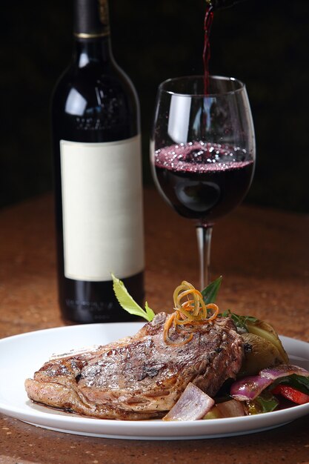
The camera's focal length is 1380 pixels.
1. Of the two, the blank white wine label and the potato wedge @ <258, 354>, which one is farther back?
The blank white wine label is farther.
2. I'd like to know which is nearer the camera: the wine glass or the red onion slice @ <190, 405>.
the red onion slice
3. Longest visible extent of the grilled t-bone steak?
About 155 mm, I think.
4. How wide must the gripper open to fit around the wine glass?
Close to 85 mm.
5. How far is the potato wedge @ <258, 354> away from the grilled t-bone steak @ <139, 372>?
My estimate is 94 mm.
6. what is distance of the grilled t-bone steak to the camera
It's 979 mm away.
7. To pick up the potato wedge @ <258, 354>, how wide is it across?
Around 33 mm, I'd say.
